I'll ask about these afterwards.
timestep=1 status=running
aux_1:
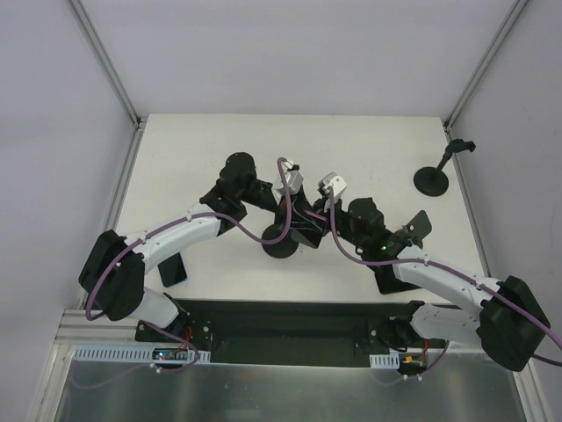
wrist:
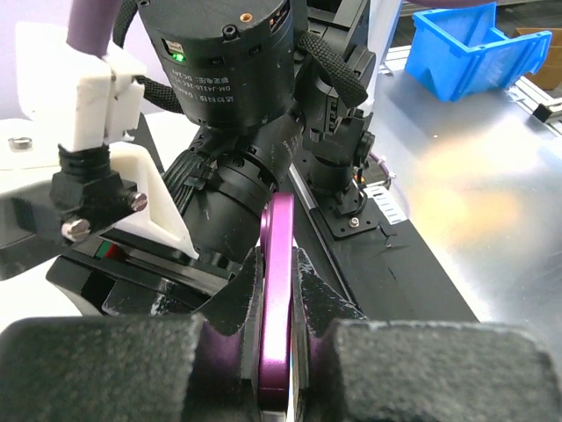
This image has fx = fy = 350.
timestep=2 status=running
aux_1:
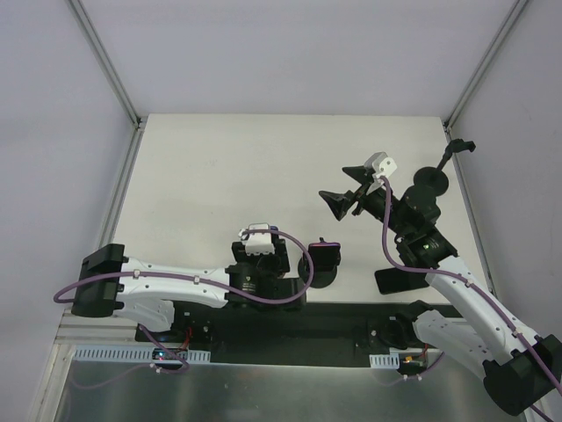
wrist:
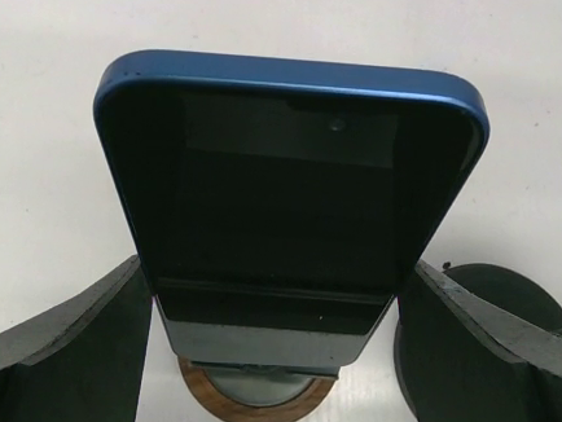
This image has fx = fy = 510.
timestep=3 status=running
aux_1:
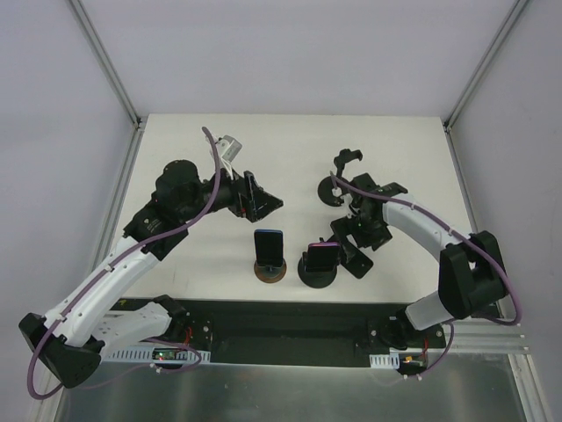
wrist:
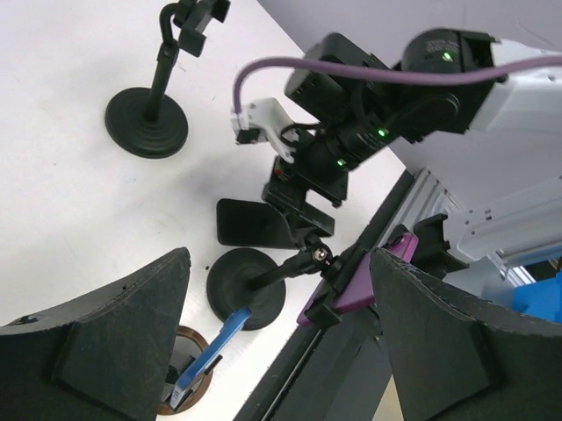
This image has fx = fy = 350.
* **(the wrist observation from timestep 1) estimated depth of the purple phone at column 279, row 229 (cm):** 11
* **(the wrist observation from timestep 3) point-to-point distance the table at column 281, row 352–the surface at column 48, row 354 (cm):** 43
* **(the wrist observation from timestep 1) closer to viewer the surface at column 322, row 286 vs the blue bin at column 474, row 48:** surface at column 322, row 286
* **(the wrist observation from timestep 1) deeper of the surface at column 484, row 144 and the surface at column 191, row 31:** surface at column 484, row 144
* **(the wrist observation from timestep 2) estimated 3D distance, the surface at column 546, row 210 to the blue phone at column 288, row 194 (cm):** 29
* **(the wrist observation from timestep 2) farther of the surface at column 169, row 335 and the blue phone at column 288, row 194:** surface at column 169, row 335
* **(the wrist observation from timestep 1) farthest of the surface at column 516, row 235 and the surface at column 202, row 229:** surface at column 516, row 235
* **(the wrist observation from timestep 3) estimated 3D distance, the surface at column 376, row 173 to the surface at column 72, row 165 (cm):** 54
